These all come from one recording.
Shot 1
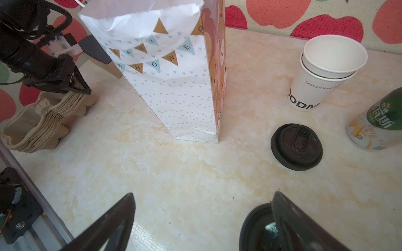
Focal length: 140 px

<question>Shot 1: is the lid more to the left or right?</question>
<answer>right</answer>
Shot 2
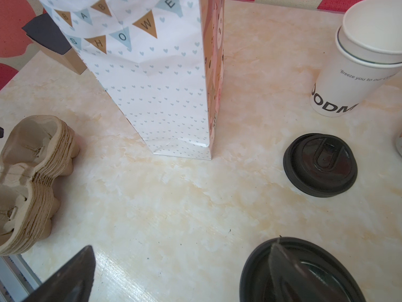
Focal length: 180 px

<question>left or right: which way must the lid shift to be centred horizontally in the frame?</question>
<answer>left</answer>
